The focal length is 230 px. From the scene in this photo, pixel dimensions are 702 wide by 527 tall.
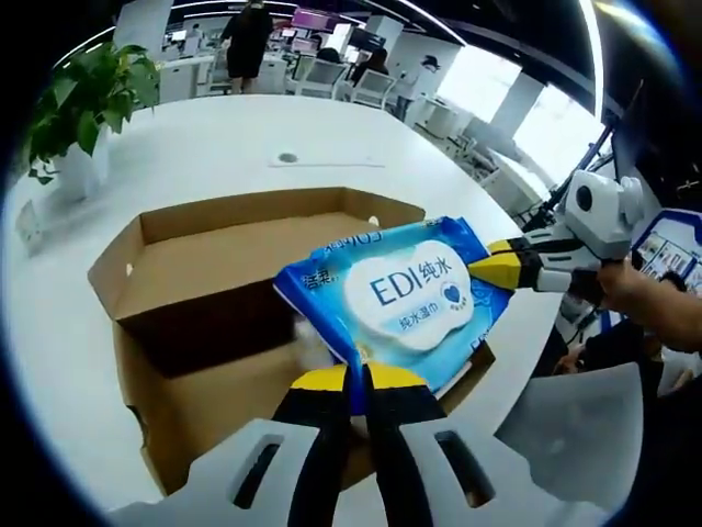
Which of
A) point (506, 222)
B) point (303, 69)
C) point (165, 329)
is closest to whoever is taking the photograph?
point (165, 329)

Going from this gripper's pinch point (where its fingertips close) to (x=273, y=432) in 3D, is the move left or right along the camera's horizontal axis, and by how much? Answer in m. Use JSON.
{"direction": "left", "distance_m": 0.023}

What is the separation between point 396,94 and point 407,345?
394.5 cm

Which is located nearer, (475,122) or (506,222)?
(506,222)

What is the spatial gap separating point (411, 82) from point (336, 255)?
3.851 m

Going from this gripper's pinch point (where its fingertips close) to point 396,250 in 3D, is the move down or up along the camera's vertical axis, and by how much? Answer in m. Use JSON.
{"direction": "up", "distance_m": 0.058}

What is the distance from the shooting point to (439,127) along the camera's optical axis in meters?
4.147

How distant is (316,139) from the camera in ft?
1.742

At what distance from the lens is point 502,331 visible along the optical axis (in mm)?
339

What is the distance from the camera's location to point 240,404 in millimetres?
162

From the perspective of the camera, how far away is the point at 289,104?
67.8 cm

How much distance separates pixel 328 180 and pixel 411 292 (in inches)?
13.39

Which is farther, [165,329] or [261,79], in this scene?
[261,79]

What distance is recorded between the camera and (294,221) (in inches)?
11.75

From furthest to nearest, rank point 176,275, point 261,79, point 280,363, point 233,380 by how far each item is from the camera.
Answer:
1. point 261,79
2. point 280,363
3. point 233,380
4. point 176,275

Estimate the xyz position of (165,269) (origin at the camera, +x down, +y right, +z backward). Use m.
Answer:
(0.007, -0.174, -0.154)

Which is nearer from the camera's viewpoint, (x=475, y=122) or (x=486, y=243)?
(x=486, y=243)

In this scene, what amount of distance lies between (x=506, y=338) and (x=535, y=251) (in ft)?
0.794

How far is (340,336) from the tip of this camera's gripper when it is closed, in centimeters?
1.8

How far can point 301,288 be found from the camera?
0.408 ft

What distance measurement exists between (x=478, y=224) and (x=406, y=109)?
355.9 centimetres

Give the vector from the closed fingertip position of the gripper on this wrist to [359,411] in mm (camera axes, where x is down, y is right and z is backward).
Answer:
(26, 2, 24)

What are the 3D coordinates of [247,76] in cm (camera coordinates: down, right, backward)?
(-203.1, -123.1, -170.8)

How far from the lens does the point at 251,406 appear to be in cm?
16.5

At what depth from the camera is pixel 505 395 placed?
0.257 m

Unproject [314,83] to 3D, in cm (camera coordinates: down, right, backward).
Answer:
(-186.0, -47.4, -187.9)

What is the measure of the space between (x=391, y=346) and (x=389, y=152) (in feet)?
2.076
